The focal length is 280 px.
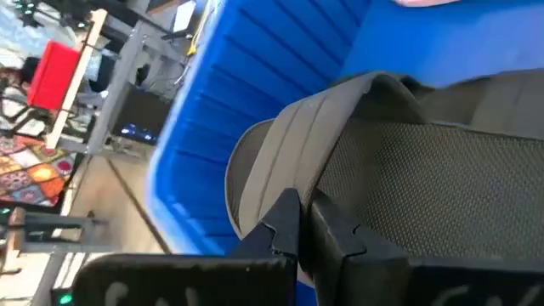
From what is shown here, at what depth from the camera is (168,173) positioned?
29.0cm

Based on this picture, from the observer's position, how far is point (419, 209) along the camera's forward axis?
12.0 centimetres

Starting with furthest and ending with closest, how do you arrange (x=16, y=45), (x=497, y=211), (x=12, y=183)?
(x=12, y=183), (x=16, y=45), (x=497, y=211)

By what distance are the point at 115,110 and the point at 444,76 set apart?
8.452 ft

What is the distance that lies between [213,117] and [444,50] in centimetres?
27.1

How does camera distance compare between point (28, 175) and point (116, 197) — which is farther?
point (28, 175)

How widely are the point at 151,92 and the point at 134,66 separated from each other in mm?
402

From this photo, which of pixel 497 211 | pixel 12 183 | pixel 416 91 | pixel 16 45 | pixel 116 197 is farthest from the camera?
pixel 12 183

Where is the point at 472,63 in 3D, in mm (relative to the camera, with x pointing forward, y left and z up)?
(285, -207, 97)

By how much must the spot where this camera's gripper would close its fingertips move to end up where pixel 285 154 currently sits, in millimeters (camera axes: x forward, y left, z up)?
(11, 5, 20)

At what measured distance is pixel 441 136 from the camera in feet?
0.40

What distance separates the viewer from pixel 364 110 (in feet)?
0.45

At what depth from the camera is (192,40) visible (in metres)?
2.72

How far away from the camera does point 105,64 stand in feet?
8.24

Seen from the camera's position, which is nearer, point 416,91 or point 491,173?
point 491,173

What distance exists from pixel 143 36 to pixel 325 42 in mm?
2678

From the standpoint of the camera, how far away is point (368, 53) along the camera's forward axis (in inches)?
14.88

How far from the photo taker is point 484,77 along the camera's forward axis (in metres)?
0.22

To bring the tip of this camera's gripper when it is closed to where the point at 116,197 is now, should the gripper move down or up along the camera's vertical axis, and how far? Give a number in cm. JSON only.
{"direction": "down", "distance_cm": 44.8}

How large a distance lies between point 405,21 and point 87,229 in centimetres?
344.4

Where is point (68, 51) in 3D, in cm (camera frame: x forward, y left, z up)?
(214.7, 162.8, 82.4)

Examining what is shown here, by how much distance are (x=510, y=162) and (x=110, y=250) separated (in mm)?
3160

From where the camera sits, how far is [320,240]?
7.8 cm

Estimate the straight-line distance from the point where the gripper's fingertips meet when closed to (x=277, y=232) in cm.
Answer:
4.2

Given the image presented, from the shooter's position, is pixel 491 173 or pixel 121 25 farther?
pixel 121 25

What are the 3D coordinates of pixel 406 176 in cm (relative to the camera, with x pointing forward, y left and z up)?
(12.6, -6.1, -0.9)

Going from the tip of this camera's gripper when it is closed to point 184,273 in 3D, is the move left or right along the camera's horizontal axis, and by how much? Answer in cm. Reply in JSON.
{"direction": "left", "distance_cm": 2.2}
